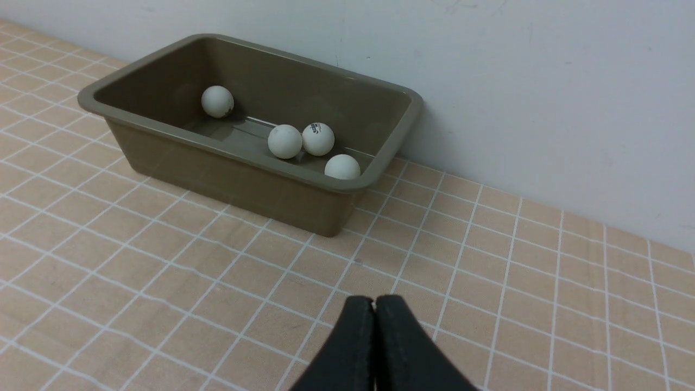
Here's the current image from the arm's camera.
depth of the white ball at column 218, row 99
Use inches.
24.2 inches
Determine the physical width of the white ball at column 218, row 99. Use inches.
1.5 inches
